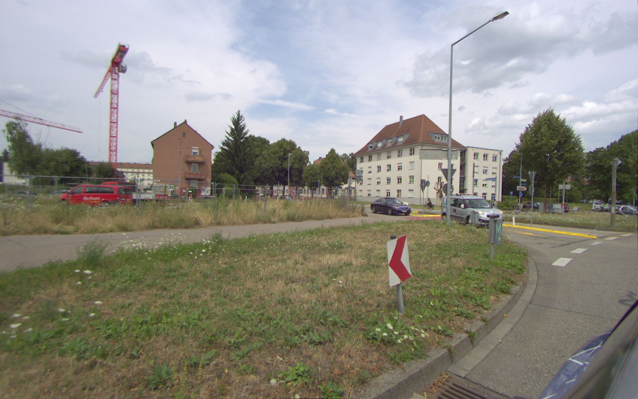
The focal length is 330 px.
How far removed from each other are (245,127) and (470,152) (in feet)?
156

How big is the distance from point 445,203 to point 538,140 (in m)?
25.0

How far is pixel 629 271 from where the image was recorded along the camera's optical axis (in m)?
6.85

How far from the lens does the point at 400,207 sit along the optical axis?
28936 millimetres

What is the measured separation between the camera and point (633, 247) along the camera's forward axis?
34.8ft

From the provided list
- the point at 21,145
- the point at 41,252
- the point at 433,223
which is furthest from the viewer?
the point at 21,145

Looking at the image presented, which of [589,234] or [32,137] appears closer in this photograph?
[589,234]

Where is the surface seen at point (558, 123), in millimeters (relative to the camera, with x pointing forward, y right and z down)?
(36511, 27021, -7664)

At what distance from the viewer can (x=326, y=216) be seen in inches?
827

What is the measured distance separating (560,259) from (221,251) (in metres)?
8.45

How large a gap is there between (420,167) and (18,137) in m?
69.3

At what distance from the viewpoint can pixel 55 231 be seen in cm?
1086

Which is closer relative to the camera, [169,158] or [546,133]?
[546,133]

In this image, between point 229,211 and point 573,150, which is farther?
point 573,150

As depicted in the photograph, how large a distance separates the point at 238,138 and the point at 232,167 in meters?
5.93

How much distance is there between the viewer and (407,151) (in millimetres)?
66752

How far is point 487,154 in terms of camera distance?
2794 inches

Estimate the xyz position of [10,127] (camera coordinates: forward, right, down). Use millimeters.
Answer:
(54013, -49759, -10798)

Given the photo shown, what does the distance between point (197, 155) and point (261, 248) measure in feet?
170

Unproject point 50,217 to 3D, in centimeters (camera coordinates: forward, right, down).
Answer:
(1162, -933, 74)

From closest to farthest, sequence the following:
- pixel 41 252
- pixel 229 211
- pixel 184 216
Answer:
pixel 41 252 → pixel 184 216 → pixel 229 211

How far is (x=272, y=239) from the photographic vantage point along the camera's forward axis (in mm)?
9879

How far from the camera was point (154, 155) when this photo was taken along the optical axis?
5486 cm
